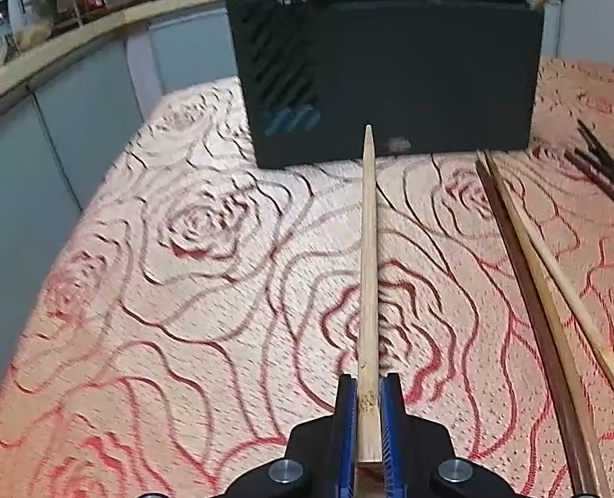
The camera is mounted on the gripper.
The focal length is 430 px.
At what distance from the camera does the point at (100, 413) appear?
17 cm
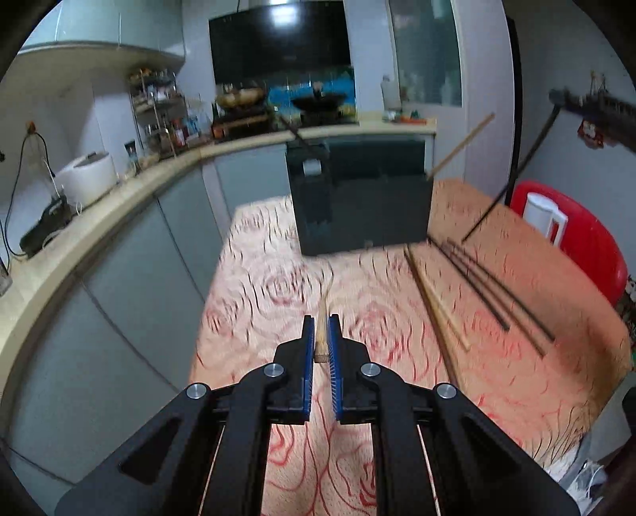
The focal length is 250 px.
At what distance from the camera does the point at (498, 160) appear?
83 cm
